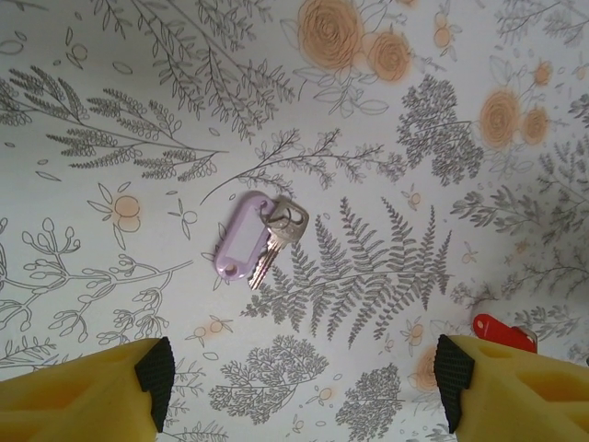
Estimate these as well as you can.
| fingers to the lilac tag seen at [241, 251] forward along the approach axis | 97 millimetres |
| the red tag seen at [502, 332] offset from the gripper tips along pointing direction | 145 millimetres |
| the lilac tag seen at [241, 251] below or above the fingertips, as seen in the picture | above |
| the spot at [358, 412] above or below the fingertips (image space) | below |
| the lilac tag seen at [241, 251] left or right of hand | left |
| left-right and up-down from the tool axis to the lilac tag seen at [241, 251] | left: 32 millimetres / down: 27 millimetres |
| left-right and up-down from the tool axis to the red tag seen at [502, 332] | right: 159 millimetres / down: 130 millimetres |
